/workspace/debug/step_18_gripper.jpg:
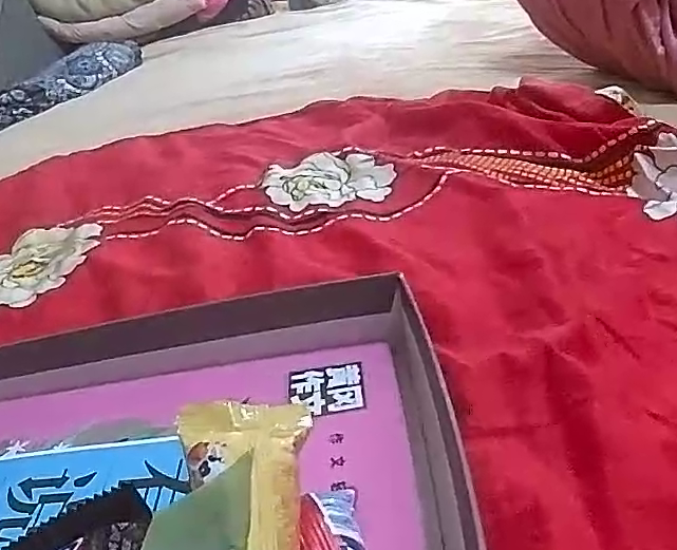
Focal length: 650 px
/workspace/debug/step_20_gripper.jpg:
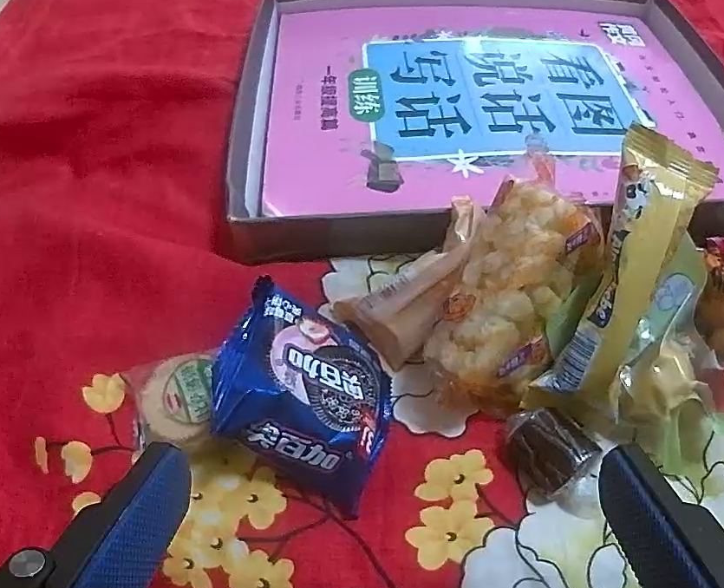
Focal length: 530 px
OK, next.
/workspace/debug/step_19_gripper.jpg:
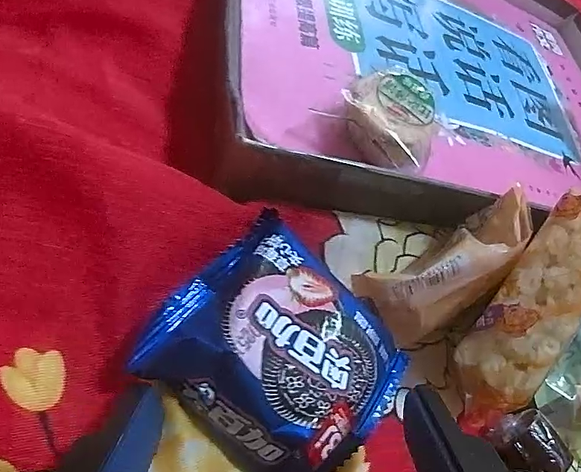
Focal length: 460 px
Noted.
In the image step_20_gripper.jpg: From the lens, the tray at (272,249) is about 23.2 centimeters away.
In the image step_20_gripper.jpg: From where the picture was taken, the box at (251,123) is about 26.9 centimeters away.
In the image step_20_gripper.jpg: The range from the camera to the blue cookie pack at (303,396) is 17.0 centimeters.
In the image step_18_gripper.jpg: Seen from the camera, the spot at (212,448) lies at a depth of 17.4 centimeters.
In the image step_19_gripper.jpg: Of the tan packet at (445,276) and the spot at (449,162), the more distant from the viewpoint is the spot at (449,162).
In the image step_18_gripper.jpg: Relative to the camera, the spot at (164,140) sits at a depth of 62.1 centimeters.
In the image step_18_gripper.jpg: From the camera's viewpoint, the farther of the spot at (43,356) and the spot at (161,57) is the spot at (161,57).
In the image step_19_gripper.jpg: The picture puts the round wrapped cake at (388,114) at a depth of 16.7 centimeters.
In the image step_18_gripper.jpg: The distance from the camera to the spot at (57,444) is 25.1 centimeters.
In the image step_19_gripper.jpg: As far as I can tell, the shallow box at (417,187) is 15.2 centimeters from the camera.
